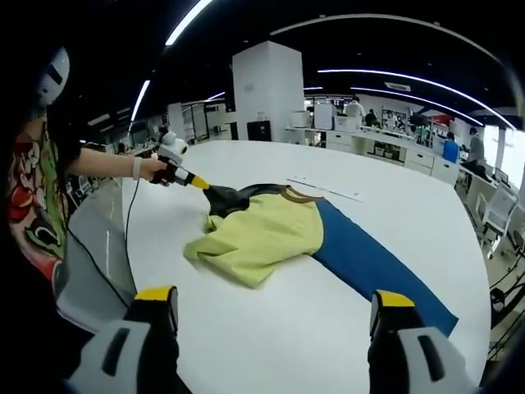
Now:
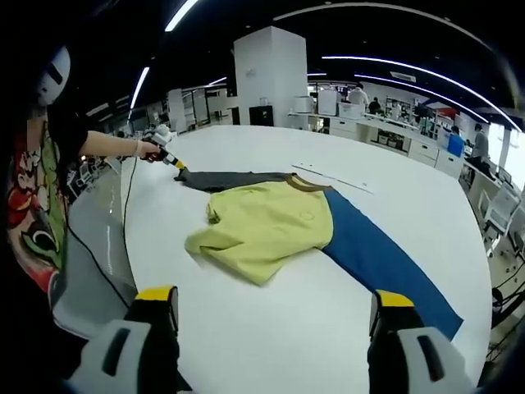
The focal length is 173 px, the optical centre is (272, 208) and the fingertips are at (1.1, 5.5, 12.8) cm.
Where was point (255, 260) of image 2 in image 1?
[249, 264]
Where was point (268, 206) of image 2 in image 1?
[262, 216]
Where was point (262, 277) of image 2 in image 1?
[255, 280]
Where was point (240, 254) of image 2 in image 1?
[235, 260]
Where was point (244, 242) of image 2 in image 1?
[238, 248]
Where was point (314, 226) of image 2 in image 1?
[305, 233]
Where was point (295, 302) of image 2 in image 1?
[287, 303]
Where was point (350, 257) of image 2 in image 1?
[340, 261]
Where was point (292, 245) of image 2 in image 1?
[284, 251]
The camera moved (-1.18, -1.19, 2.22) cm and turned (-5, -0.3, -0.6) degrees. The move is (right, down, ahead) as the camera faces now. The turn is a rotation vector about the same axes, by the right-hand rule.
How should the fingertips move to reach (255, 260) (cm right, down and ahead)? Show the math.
Same point in image 1: (249, 264)
Lens distortion: too large to triangulate
Depth ≈ 25.8 cm
Right of the camera ≈ -2.6 cm
Down from the camera ≈ 8.0 cm
Offset = (right, down, depth) − fingertips = (-2.6, 8.0, 25.8) − (1.1, 5.5, 12.8) = (-3.7, 2.5, 13.0) cm
Would closing now pinch that exact spot? no
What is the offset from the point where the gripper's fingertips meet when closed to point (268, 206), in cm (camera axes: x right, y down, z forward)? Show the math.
Same point in image 1: (262, 216)
Lens distortion: small
Corrected for the turn = (262, 216) rotated by (5, 0.3, 0.6) degrees = (263, 201)
Parallax in x = 263 − 268 = -5 px, too small to triangulate
Depth ≈ 38.5 cm
Right of the camera = (x − centre x) × depth ÷ focal length = (268 − 272) × 38.5 ÷ 173 = -0.9 cm
Down from the camera = (y − centre y) × depth ÷ focal length = (206 − 208) × 38.5 ÷ 173 = -0.4 cm
Offset = (right, down, depth) − fingertips = (-0.9, -0.4, 38.5) − (1.1, 5.5, 12.8) = (-2.0, -5.9, 25.7) cm
Would closing now pinch that exact spot? no
